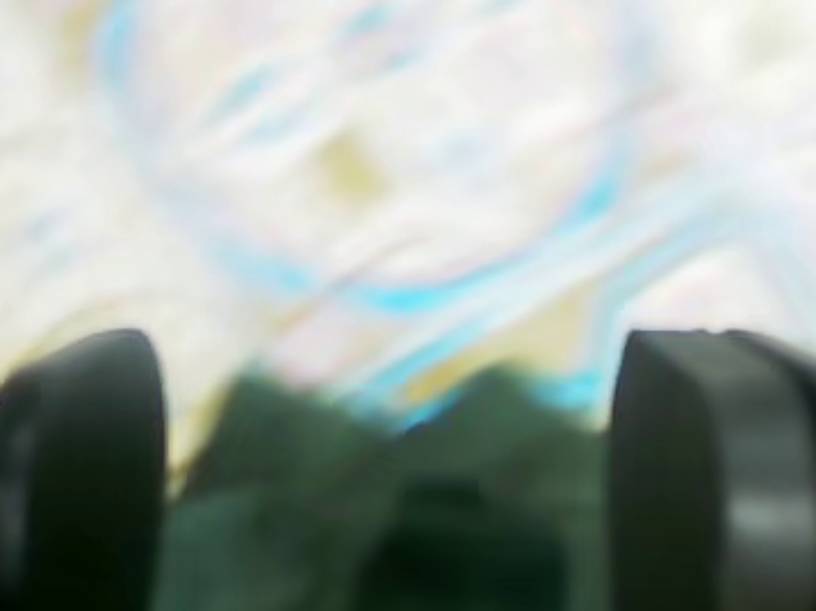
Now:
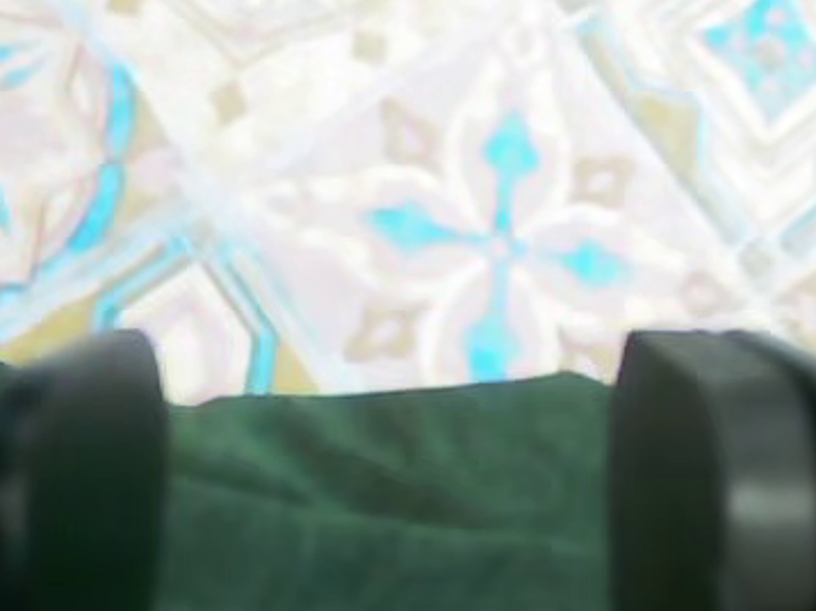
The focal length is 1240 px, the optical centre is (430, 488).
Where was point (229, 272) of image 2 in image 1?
[758, 258]
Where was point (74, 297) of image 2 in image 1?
[574, 279]
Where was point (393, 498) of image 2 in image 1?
out of view
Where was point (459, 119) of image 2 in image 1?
out of view
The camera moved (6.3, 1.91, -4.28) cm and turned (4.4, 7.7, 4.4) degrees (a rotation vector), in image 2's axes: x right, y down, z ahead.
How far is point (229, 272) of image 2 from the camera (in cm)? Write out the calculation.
Match in image 1: (758, 258)
Lens distortion: small
Without the rotation = (758, 258) rotated by (-4.4, -7.7, -4.4) degrees = (568, 343)
Parallax in x = 568 − 229 = 339 px
Pixels from centre = 568 − 430 = 138 px
Depth = (focal length × move right − pixels from centre × move ahead) ÷ parallax = (1240 × 6.3 − 138 × (-4.28)) ÷ 339 = (7812 − (-590.64)) ÷ 339 = 8402.64 ÷ 339 = 24.8 cm
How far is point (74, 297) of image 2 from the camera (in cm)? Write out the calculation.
Match in image 1: (574, 279)
Lens distortion: small
Without the rotation = (574, 279) rotated by (-4.4, -7.7, -4.4) degrees = (394, 373)
Parallax in x = 394 − 74 = 320 px
Pixels from centre = 394 − 430 = -36 px
Depth = (focal length × move right − pixels from centre × move ahead) ÷ parallax = (1240 × 6.3 − (-36) × (-4.28)) ÷ 320 = (7812 − 154.08) ÷ 320 = 7657.92 ÷ 320 = 23.9 cm
